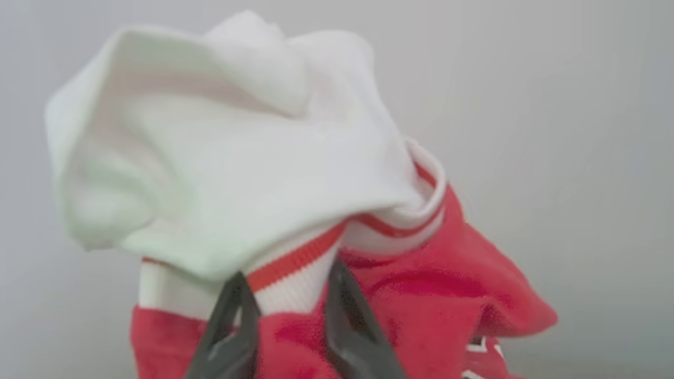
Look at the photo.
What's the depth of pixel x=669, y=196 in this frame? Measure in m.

~0.405 metres

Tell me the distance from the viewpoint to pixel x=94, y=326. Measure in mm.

~696 millimetres

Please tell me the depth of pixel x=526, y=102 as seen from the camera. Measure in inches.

~16.0 inches

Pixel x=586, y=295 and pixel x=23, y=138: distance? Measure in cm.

~65.3 centimetres

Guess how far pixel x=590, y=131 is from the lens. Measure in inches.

~15.8 inches

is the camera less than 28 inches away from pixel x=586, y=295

Yes

